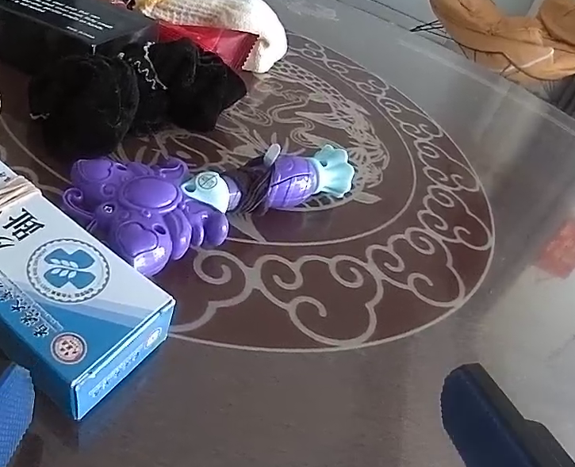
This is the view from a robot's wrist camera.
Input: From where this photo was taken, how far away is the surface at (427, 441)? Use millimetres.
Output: 156 mm
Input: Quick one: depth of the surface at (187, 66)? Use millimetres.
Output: 209 mm
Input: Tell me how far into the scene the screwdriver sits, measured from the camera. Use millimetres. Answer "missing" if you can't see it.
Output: missing
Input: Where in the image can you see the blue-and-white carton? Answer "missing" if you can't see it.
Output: (12, 252)
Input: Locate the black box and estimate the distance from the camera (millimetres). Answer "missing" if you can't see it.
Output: (67, 18), 218 mm
